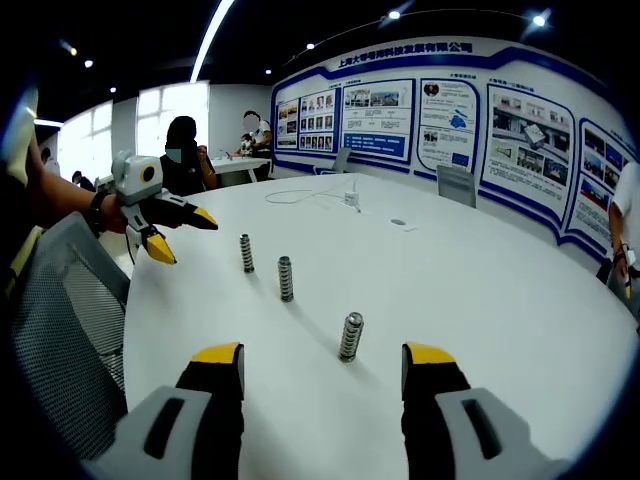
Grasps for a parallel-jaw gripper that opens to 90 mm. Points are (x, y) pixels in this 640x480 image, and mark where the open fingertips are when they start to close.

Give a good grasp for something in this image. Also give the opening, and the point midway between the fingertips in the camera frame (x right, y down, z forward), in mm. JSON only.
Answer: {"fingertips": [[264, 279], [307, 283]], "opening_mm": 52, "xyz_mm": [-45, 40, 244]}

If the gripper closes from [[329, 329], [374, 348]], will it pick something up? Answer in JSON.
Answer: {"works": true}

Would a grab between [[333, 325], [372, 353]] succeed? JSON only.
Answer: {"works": true}

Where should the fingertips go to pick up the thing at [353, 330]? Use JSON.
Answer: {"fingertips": [[317, 334], [383, 345]]}

